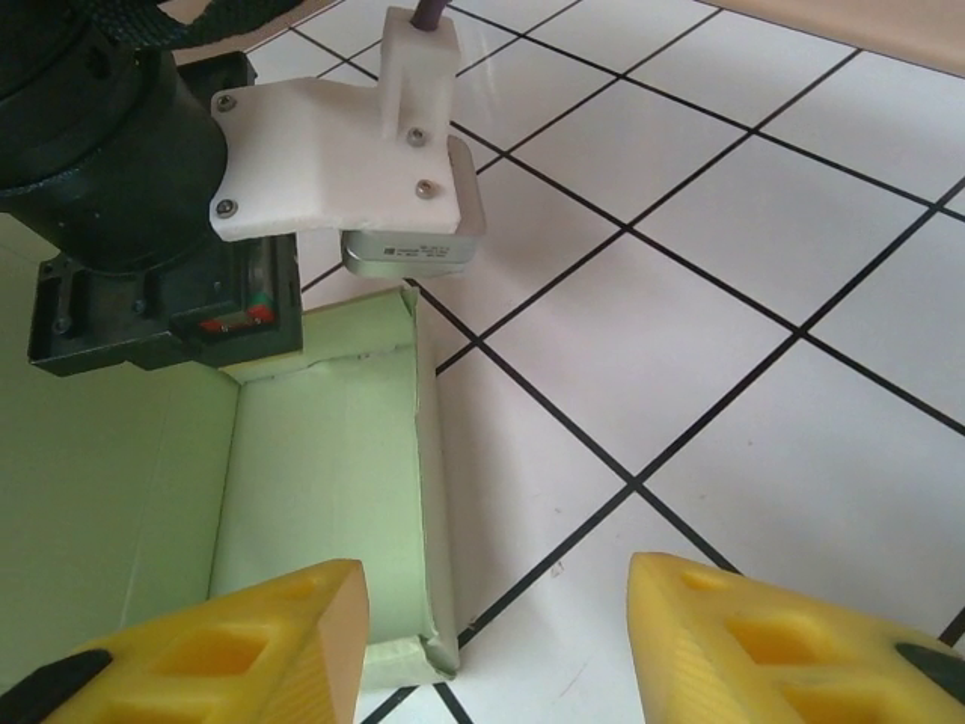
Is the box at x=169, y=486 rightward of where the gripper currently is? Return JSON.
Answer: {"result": false}
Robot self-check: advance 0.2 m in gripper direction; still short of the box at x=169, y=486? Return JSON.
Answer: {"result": false}
